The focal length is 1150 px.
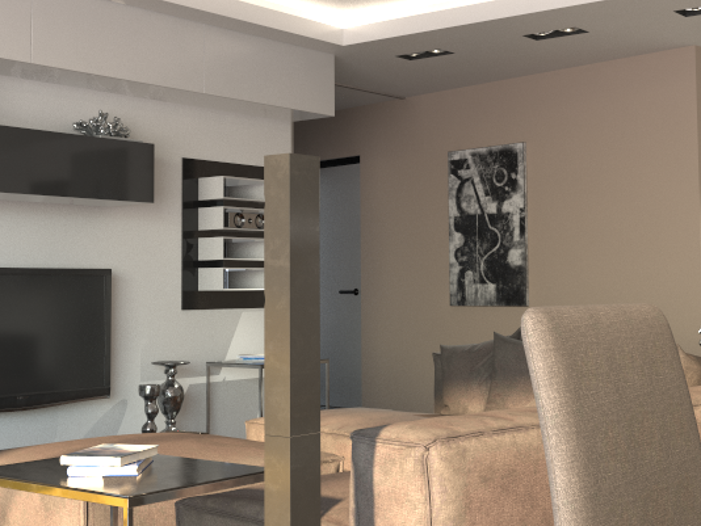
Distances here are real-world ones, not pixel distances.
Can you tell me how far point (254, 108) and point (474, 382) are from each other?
273 centimetres

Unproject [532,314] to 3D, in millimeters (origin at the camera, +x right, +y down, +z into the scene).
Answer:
(215, 60, 1360)

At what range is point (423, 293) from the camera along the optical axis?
893 cm

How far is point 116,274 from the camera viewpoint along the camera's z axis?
21.3 feet

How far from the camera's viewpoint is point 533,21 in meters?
6.48

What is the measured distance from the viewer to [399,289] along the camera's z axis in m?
9.13

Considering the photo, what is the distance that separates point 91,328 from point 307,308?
4007 mm

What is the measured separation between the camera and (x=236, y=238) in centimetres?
693

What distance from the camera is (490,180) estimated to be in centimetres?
837

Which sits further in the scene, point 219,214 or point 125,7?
point 219,214

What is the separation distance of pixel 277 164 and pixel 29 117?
4.02m

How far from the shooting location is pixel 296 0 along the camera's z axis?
6759 millimetres

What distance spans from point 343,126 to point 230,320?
9.78ft

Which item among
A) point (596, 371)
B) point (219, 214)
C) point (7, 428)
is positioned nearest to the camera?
point (596, 371)

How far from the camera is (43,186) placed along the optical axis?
569cm

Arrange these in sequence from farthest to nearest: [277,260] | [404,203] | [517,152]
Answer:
[404,203] → [517,152] → [277,260]

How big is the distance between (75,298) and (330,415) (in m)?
1.65

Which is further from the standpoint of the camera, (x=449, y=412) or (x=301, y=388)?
(x=449, y=412)

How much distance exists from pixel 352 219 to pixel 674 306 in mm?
3204

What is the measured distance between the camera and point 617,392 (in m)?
1.42

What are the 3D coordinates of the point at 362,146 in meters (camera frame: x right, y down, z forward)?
(0.10, -0.96, 9.47)

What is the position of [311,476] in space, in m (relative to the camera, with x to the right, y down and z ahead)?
(-0.08, 0.44, 2.42)

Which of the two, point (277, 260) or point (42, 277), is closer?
point (277, 260)
